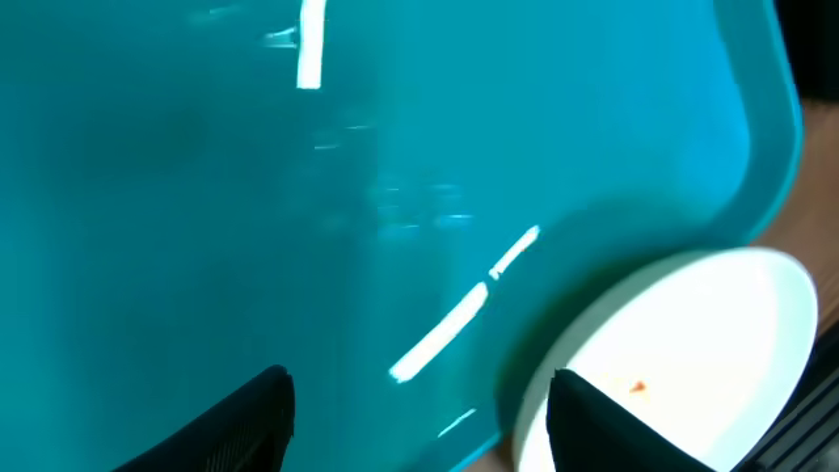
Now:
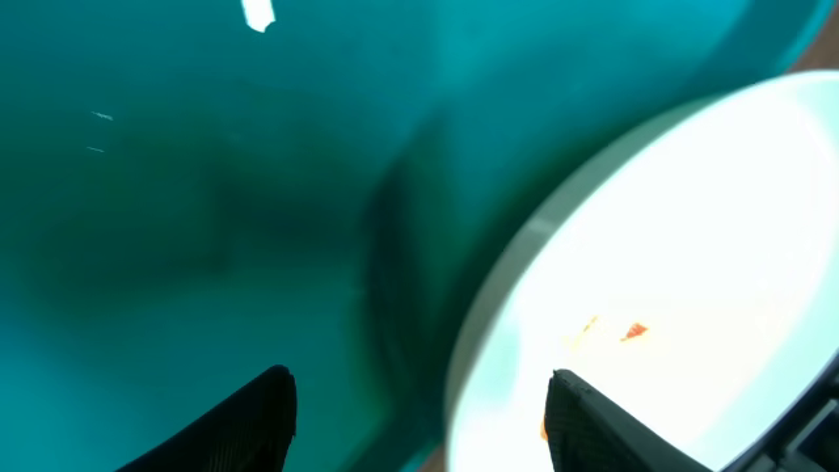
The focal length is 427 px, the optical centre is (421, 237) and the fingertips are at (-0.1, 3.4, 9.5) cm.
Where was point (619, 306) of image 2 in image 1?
[634, 366]
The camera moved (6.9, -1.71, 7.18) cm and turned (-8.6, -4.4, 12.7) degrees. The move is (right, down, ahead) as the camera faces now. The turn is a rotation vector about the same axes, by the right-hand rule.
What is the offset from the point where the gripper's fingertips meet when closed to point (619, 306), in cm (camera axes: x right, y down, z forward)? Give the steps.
Match in image 1: (634, 366)
Lens distortion: small
Corrected for the turn = (634, 366) rotated by (8.6, 4.4, -12.7) degrees = (687, 249)
Parallax in x = 687 - 619 = 68 px
Pixels from centre = 687 - 421 = 266 px
Depth = (focal length · move right - pixels from centre · move ahead) / parallax = (427 · 6.9 - 266 · 7.18) / 68 = (2946.3 - 1909.88) / 68 = 1036.42 / 68 = 15.2 cm
Right of the camera = (x - centre x) · depth / focal length = (619 - 421) · 15.2 / 427 = 7.0 cm
Down from the camera = (y - centre y) · depth / focal length = (306 - 237) · 15.2 / 427 = 2.5 cm
Offset = (right, down, depth) - fingertips = (7.0, 2.5, 15.2) - (-0.1, 3.4, 9.5) = (7.1, -0.9, 5.7) cm
Between the fingers? no
